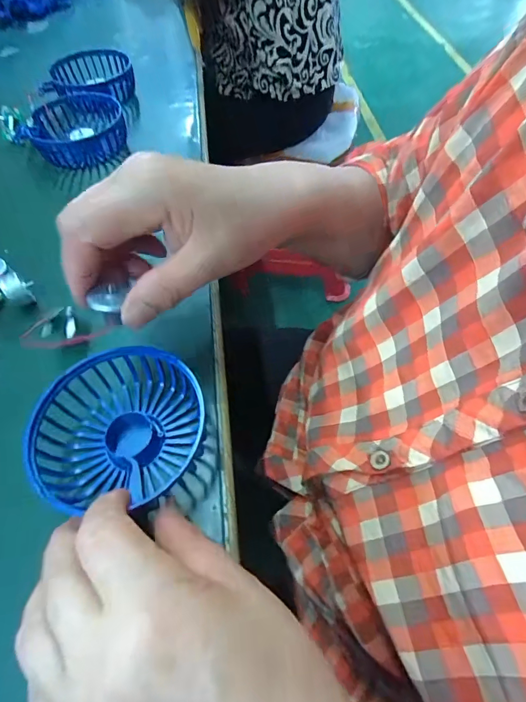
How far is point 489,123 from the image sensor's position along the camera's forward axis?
197mm

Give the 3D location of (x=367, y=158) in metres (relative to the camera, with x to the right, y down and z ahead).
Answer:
(0.089, -0.164, 0.322)

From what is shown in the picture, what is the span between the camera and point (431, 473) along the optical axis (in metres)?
0.223

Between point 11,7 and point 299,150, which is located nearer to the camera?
point 11,7

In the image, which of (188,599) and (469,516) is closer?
(188,599)

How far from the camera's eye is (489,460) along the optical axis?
193 millimetres

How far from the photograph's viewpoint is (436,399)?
22.5cm

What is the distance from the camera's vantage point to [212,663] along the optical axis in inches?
4.69

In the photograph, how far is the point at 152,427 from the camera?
22.4 centimetres

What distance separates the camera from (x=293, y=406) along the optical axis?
347mm

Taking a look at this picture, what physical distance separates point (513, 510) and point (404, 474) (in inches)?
2.65

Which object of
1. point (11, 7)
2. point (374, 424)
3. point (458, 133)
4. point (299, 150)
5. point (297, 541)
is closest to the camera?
point (458, 133)

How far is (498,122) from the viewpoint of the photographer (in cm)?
19.2

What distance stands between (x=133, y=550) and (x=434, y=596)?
0.538 ft

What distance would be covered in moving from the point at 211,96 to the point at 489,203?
713 millimetres

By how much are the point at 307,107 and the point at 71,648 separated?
865 millimetres

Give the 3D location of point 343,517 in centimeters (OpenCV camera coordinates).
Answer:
(5.3, 11.0, 25.1)

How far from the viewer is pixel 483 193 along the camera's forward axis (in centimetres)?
19.1

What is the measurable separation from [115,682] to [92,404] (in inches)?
5.69

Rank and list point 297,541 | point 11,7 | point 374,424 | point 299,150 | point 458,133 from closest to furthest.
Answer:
point 458,133 → point 374,424 → point 297,541 → point 11,7 → point 299,150

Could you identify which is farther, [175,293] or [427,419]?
[427,419]

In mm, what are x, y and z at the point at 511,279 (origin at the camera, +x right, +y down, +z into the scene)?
(119, -34, 181)

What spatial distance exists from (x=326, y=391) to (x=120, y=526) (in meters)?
0.183
